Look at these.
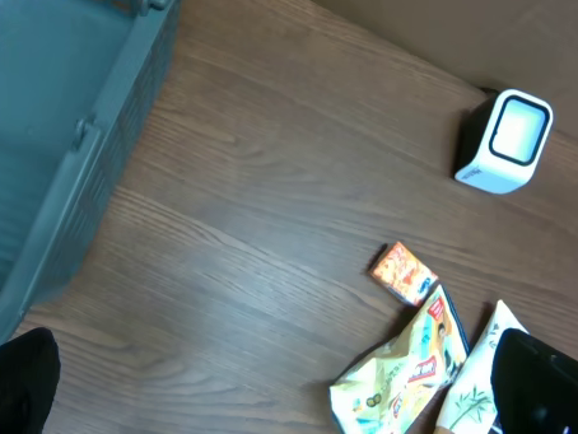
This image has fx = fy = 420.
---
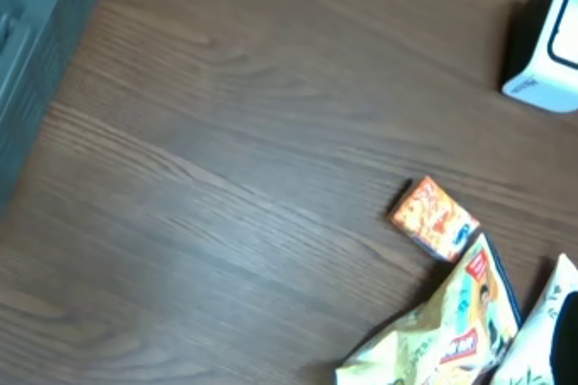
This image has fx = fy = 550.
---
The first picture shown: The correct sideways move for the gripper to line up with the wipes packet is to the right.
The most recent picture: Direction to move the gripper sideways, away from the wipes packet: left.
